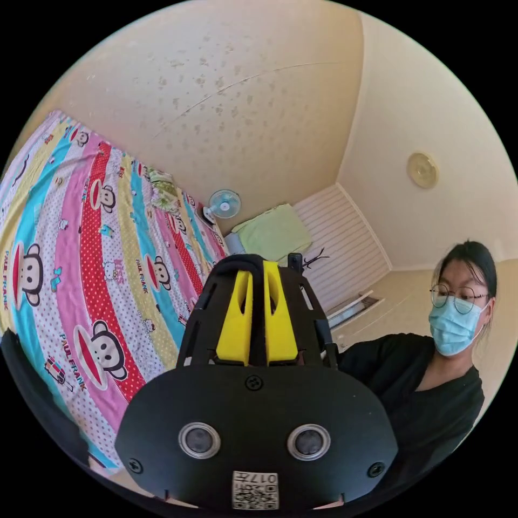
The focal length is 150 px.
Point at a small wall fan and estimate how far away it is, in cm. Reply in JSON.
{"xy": [224, 203], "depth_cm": 143.1}
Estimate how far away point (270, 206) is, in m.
2.43
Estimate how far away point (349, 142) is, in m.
1.51
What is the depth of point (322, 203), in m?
2.60
